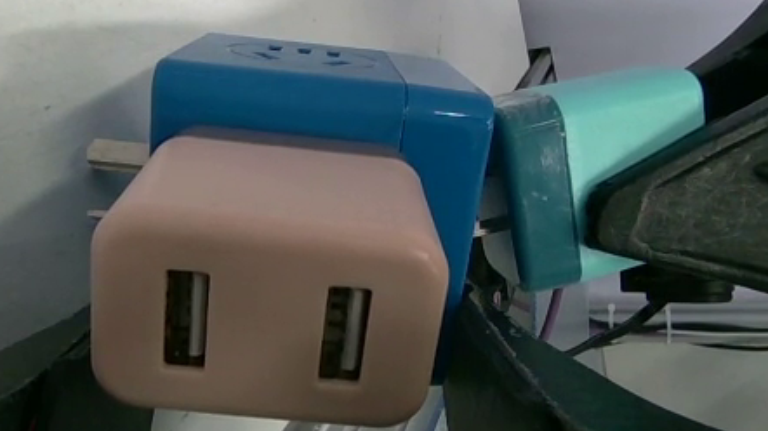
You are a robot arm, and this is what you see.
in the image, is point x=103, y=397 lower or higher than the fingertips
Lower
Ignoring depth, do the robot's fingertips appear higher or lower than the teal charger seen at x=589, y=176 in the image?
Lower
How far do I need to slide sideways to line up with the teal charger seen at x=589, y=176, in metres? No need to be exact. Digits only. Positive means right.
0.06
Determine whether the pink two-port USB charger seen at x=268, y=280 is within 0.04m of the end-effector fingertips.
Nope
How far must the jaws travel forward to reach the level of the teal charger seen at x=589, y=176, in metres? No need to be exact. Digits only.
0.01
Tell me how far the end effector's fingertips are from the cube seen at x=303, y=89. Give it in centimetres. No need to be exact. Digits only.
5
